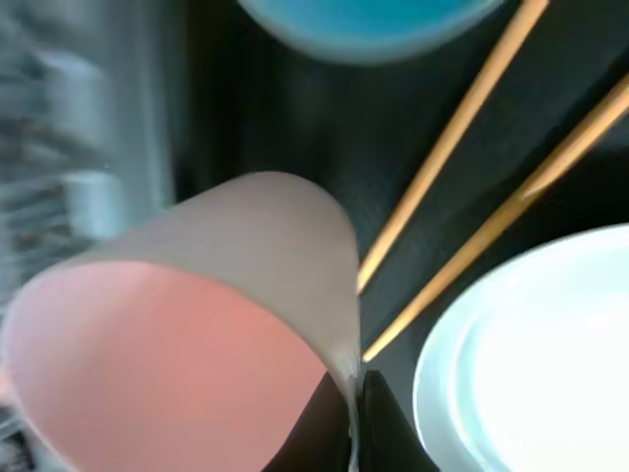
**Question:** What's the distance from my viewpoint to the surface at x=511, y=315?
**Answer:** 0.175 m.

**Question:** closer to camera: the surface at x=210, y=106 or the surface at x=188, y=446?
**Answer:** The surface at x=188, y=446.

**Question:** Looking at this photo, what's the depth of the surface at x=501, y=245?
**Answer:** 0.168 m.

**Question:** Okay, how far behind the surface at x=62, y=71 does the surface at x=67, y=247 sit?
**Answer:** 0.022 m.

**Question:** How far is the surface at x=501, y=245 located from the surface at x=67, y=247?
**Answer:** 0.169 m.

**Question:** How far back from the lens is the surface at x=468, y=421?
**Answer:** 0.204 m.

